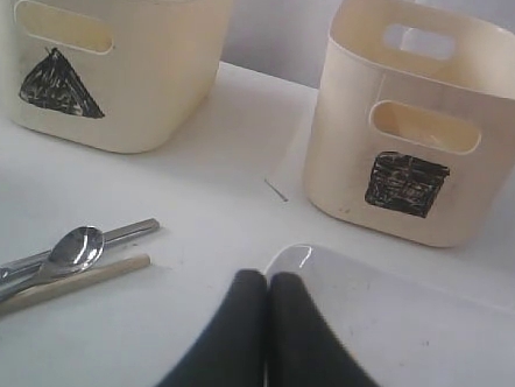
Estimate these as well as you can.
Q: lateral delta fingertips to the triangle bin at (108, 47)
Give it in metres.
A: Left: 0.127 m
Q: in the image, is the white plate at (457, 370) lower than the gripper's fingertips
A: Yes
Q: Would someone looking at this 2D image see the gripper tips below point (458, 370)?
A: No
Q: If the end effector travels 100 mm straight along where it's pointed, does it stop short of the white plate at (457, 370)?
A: Yes
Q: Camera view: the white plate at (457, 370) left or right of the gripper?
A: Right
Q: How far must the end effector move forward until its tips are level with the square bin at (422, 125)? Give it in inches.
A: About 12.8 in
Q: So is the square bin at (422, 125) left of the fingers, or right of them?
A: Right
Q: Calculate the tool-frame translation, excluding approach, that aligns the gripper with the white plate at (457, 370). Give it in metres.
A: Right: 0.124 m; down: 0.188 m
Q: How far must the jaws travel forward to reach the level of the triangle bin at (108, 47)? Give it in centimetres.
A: About 37.7 cm
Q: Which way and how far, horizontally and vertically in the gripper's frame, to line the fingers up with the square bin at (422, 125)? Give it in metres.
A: Right: 0.124 m; down: 0.062 m
